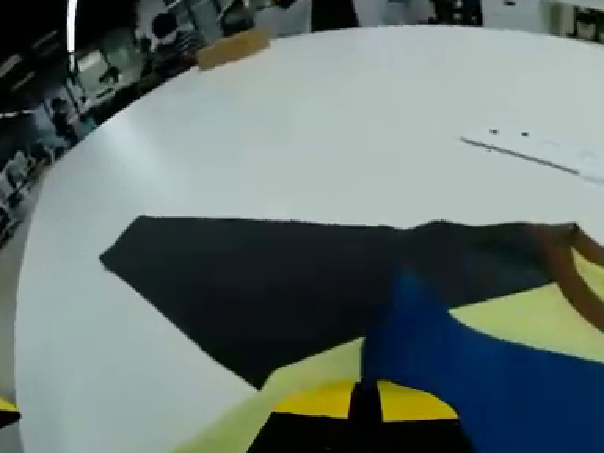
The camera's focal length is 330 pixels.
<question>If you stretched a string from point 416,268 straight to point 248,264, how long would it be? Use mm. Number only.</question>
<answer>131</answer>
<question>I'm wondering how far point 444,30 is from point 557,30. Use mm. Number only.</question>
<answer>1921</answer>
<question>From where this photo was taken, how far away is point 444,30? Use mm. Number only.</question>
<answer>710</answer>
